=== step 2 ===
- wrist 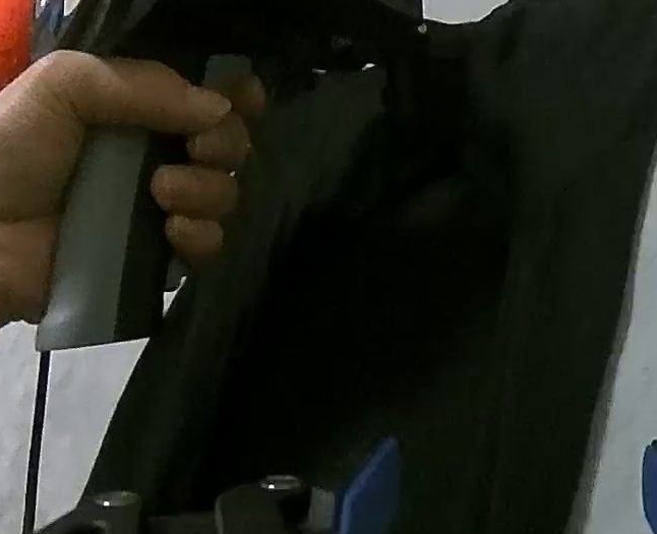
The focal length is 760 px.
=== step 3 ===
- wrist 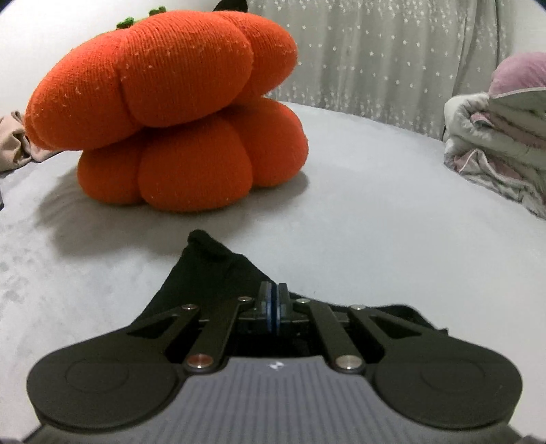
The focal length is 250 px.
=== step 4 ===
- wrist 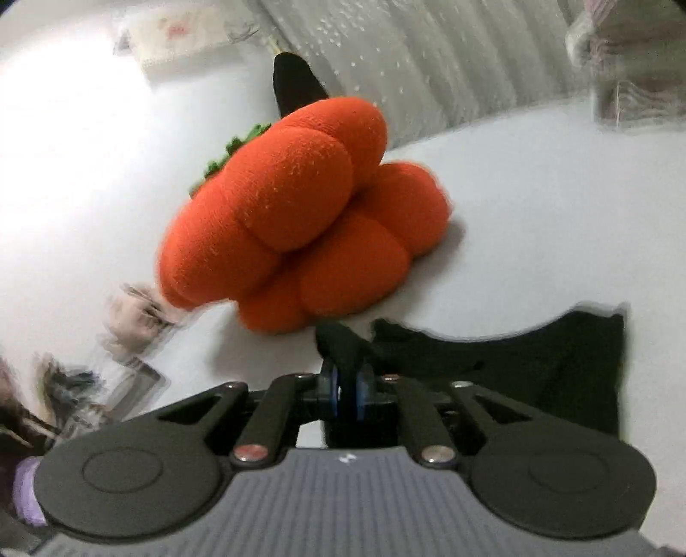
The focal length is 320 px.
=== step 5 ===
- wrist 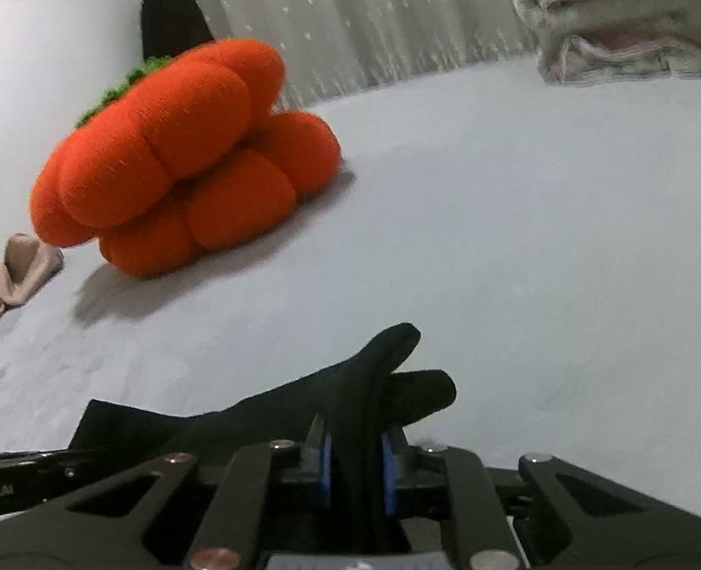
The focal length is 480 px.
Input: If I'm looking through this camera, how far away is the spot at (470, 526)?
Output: 2.4 inches.
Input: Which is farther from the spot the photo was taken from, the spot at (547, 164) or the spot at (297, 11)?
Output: The spot at (297, 11).
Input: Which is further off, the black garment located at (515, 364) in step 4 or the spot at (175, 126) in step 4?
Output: The spot at (175, 126) in step 4.
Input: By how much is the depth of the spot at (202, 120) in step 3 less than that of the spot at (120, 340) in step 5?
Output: 7.1 inches.
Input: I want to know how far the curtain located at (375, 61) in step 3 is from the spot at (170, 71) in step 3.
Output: 79.6 inches.
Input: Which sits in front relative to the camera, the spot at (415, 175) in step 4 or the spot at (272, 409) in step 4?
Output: The spot at (272, 409) in step 4.
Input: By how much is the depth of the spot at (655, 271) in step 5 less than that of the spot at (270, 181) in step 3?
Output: 2.6 inches.
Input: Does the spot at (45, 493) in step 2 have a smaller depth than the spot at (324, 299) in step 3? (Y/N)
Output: N.
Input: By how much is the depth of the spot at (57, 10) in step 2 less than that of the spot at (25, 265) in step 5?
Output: 21.1 inches.
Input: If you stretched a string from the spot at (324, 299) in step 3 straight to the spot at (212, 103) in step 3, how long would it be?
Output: 8.3 inches.
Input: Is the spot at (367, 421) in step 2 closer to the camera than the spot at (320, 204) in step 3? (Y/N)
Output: Y.
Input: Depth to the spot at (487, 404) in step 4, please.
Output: 3.1 inches.
